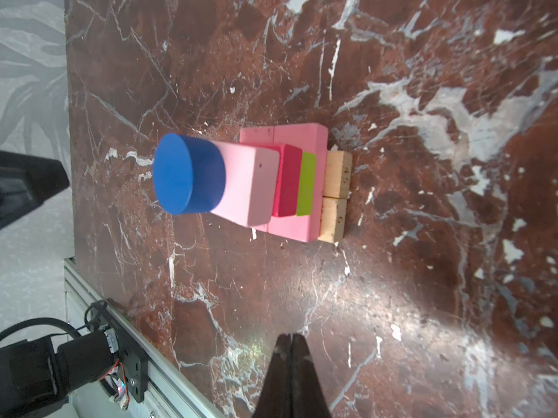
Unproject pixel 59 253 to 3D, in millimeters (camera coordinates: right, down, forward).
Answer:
(-515, 97, 574)

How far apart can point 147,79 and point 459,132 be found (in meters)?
0.321

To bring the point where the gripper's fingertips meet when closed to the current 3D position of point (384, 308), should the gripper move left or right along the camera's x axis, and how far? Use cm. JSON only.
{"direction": "right", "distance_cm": 5.9}

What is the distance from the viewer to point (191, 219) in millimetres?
250

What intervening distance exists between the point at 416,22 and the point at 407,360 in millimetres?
168

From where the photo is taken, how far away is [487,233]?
105 millimetres

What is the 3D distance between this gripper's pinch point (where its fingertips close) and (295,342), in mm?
10

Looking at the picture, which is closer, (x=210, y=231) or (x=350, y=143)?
(x=350, y=143)

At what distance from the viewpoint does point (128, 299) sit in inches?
14.29

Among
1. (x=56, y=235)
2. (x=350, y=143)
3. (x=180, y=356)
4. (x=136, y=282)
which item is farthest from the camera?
(x=56, y=235)

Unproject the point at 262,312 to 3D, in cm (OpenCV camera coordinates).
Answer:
(-1.4, 8.0, 19.5)

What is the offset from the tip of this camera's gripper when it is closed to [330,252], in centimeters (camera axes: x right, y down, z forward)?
(3.1, -2.4, 6.0)

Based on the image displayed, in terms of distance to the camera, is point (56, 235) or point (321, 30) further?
point (56, 235)

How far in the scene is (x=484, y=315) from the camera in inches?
4.19

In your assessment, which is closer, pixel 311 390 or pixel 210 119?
pixel 311 390

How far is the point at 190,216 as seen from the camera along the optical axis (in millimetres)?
250

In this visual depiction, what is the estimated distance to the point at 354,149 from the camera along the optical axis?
140 mm

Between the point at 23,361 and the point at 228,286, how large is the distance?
29.3 cm

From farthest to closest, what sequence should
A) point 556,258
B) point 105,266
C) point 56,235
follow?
point 56,235 → point 105,266 → point 556,258

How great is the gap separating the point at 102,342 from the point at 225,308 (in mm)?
273

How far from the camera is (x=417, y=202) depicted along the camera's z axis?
0.399 ft

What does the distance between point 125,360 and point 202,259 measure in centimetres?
24.8

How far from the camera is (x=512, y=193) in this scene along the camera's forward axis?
0.099 metres

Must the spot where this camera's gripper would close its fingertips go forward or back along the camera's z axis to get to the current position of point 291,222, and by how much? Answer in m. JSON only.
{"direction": "forward", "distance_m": 0.041}

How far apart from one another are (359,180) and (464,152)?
5.2cm

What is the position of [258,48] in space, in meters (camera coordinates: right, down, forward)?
(-0.015, -0.115, 0.181)

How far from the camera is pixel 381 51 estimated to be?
0.129 m
